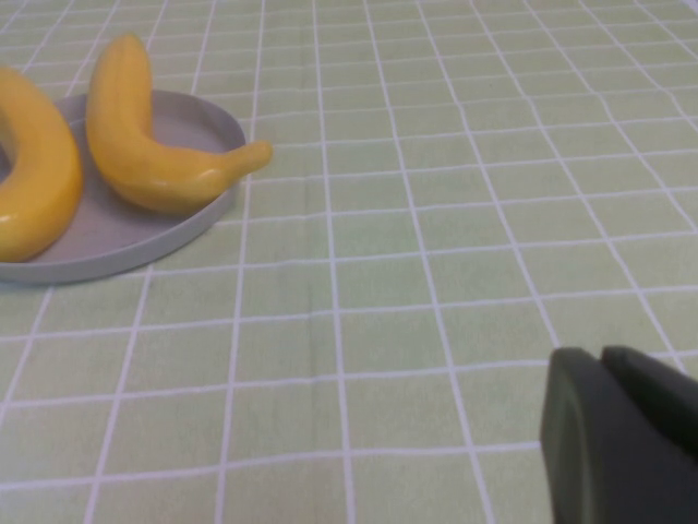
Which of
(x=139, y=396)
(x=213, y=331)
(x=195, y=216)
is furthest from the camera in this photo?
(x=195, y=216)

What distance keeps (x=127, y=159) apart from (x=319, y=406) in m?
0.178

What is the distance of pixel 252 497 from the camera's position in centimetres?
24.9

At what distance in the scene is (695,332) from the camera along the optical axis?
1.013ft

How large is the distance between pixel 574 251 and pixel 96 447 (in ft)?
0.829

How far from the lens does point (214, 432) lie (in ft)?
0.890

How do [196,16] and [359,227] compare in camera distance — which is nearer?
[359,227]

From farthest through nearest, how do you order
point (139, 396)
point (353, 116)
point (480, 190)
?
point (353, 116)
point (480, 190)
point (139, 396)

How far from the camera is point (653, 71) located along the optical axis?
508mm

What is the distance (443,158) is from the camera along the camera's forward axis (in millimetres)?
424

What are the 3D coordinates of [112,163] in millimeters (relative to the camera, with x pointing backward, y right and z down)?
(-363, -125, -58)

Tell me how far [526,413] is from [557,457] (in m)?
0.198

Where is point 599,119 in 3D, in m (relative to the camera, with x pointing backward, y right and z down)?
(-0.456, 0.179, -0.103)

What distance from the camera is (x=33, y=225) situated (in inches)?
13.11

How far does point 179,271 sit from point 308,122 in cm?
16.7

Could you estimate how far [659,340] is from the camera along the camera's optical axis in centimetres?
30.6

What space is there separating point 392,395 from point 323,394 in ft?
0.098

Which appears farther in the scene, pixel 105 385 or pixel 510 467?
pixel 105 385

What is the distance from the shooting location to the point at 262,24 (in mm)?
597

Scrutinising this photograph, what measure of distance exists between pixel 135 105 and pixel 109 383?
0.186 metres

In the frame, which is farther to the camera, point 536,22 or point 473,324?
point 536,22

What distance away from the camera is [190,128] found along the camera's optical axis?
448 millimetres

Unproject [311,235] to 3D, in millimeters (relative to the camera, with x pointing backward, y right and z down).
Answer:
(-367, -16, -19)
